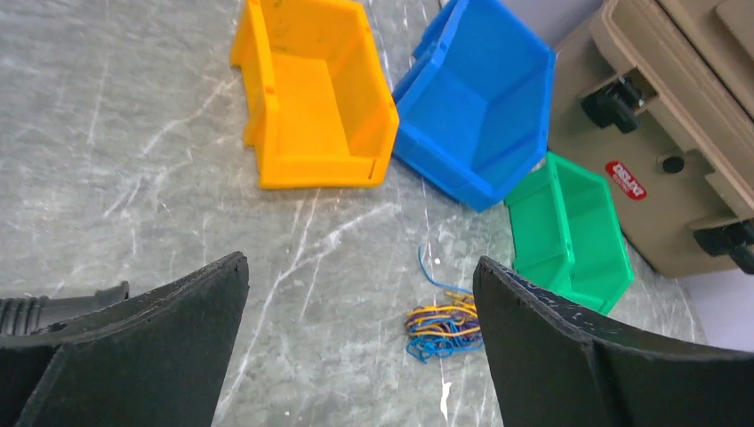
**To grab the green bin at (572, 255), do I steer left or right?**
For the green bin at (572, 255), it's right.

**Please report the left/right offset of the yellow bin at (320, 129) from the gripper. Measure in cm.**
It's 5.4 cm left.

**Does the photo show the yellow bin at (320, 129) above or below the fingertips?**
In the photo, the yellow bin at (320, 129) is above the fingertips.

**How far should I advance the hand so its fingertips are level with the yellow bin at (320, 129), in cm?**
23.8 cm in the pointing direction.

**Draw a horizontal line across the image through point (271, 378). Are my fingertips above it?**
Yes.

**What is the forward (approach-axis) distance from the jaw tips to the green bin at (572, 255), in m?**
Something like 0.144 m.

